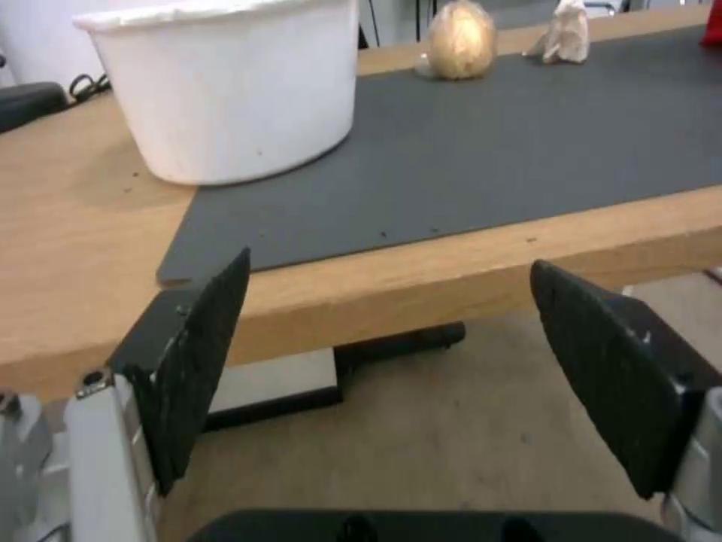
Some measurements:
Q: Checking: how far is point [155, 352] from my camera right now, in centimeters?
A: Looks like 8.2 centimeters.
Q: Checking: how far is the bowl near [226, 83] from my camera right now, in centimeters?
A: Looks like 24.0 centimeters.
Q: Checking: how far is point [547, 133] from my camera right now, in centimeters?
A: Looks like 31.2 centimeters.
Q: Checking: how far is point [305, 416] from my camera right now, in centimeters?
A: Looks like 114.7 centimeters.
